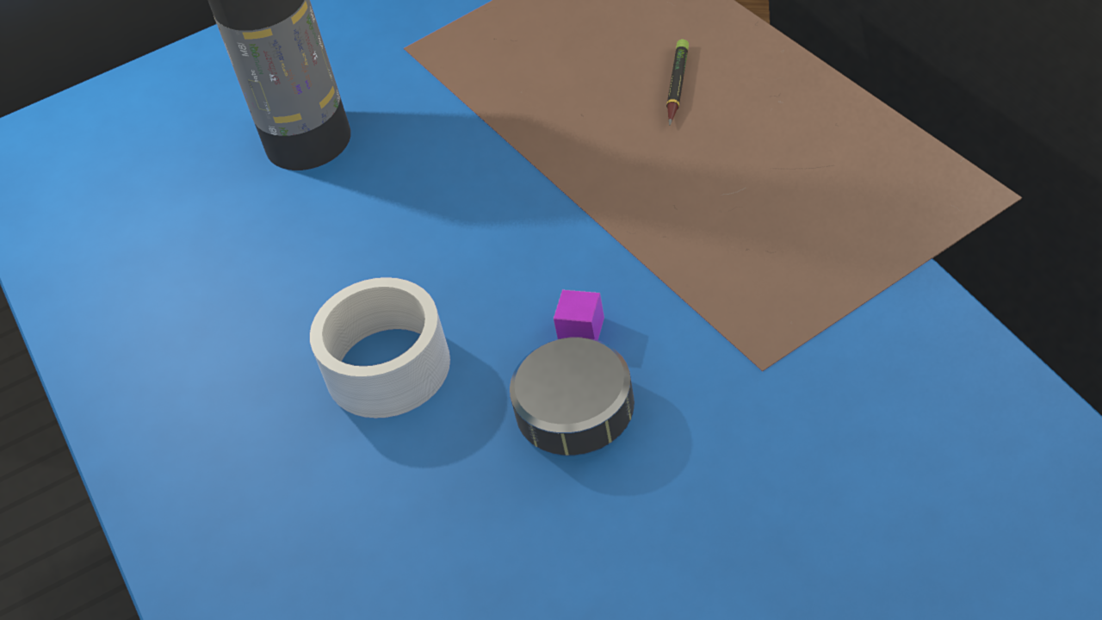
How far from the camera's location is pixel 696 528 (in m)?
1.02

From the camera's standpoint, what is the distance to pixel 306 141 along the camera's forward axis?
128.9 cm

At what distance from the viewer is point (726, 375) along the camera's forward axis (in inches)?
43.33

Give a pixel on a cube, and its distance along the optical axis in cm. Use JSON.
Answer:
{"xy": [578, 314], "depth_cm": 112.0}

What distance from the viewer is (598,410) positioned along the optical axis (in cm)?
105.1

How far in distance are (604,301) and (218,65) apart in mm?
487

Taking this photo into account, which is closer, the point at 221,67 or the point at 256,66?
the point at 256,66

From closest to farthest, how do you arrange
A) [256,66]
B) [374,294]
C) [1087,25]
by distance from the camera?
[374,294] → [256,66] → [1087,25]

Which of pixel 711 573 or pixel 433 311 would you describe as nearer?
pixel 711 573

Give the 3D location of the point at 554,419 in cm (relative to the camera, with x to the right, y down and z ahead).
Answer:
(0.2, 7.5, 105.1)

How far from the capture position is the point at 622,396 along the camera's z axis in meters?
1.06

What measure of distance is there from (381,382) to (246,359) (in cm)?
14.2

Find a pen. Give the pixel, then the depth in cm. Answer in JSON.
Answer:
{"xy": [677, 78], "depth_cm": 130.4}

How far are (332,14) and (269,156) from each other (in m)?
0.20

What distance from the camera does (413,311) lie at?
1.15 m

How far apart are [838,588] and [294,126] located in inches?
23.37

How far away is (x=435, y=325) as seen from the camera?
110.6cm

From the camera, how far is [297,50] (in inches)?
48.35

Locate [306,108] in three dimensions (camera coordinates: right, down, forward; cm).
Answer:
(-20.1, -16.5, 126.7)
